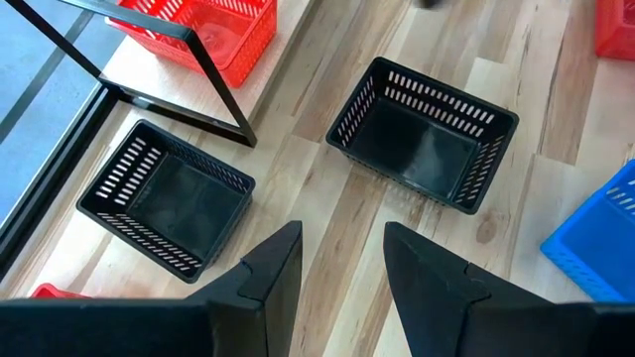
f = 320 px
### distance camera point 30,256
In millimetres, please. Format: JSON
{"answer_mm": 372}

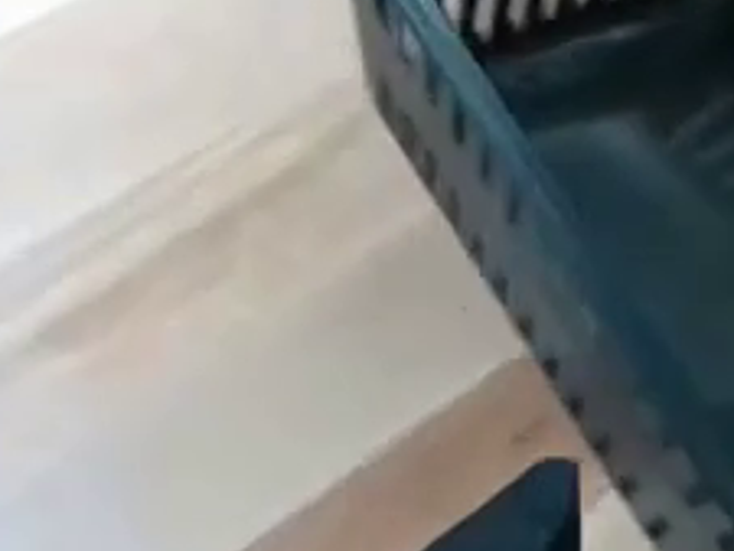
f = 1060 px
### distance camera point 389,226
In millimetres, please. Format: JSON
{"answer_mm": 289}

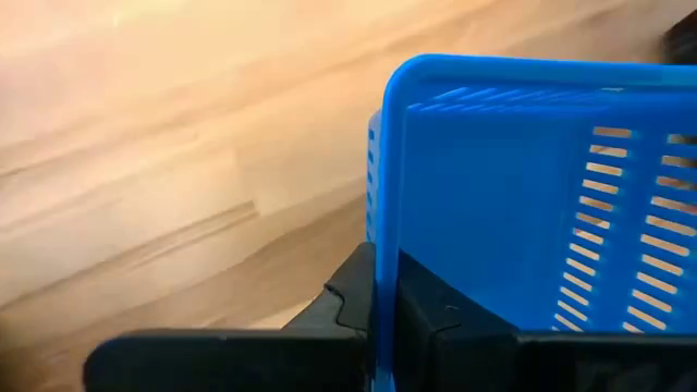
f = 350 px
### distance camera point 283,114
In millimetres, please. Format: JSON
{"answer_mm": 218}

